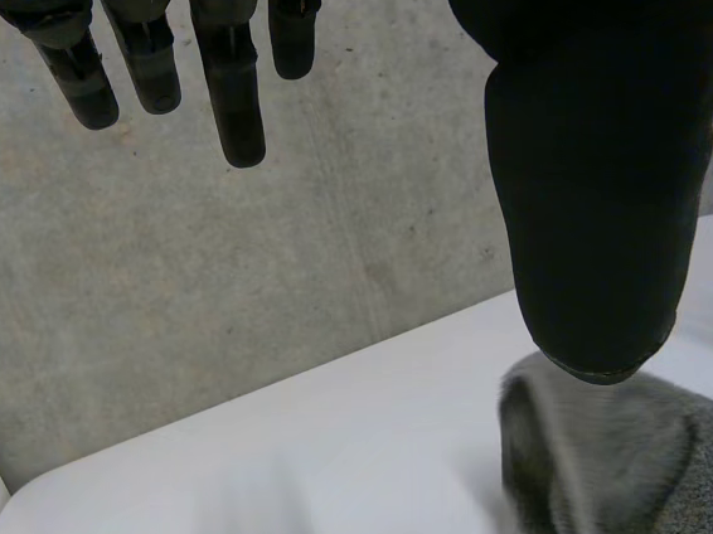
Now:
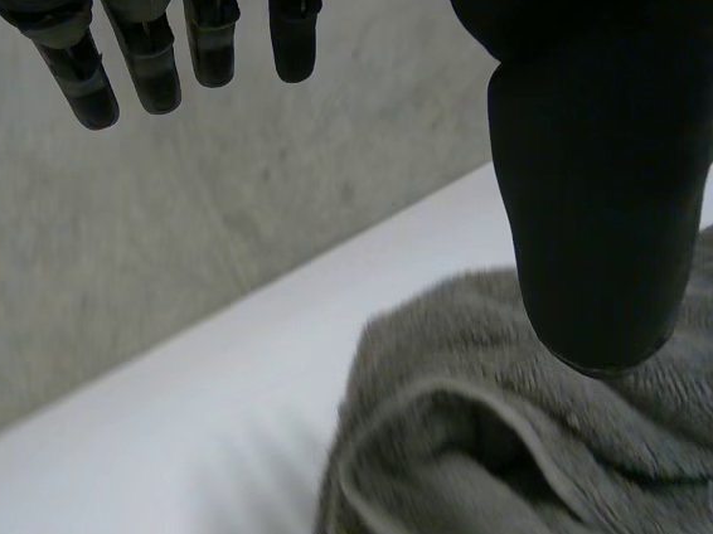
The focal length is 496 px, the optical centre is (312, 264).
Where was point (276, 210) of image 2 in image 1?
[415, 265]
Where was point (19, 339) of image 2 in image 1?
[172, 354]
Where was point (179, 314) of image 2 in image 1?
[311, 351]
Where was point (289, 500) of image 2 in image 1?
out of view
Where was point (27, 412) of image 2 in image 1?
[168, 419]
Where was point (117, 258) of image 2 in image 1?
[265, 293]
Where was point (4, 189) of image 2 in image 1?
[182, 221]
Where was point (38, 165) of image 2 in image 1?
[212, 202]
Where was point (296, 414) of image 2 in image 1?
[439, 496]
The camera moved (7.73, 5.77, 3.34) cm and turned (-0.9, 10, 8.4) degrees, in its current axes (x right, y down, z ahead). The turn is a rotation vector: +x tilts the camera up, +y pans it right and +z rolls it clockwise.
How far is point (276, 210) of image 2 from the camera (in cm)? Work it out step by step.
In image 1: (415, 265)
Lens distortion: small
With the camera's turn undone = (415, 265) rotated by (0.9, -10, -8.4) degrees = (326, 249)
Disparity in x = 326 − 276 = 50 px
Pixels from centre = 326 − 312 = 14 px
Depth = (focal length × move right − pixels from centre × move ahead) / disparity = (496 × 7.73 − 14 × 3.34) / 50 = (3834.08 − 46.76) / 50 = 3787.32 / 50 = 75.7 cm
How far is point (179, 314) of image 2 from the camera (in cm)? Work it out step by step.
In image 1: (311, 351)
Lens distortion: small
With the camera's turn undone = (311, 351) rotated by (0.9, -10, -8.4) degrees = (236, 350)
Disparity in x = 236 − 179 = 57 px
Pixels from centre = 236 − 312 = -76 px
Depth = (focal length × move right − pixels from centre × move ahead) / disparity = (496 × 7.73 − (-76) × 3.34) / 57 = (3834.08 − (-253.84)) / 57 = 4087.92 / 57 = 71.7 cm
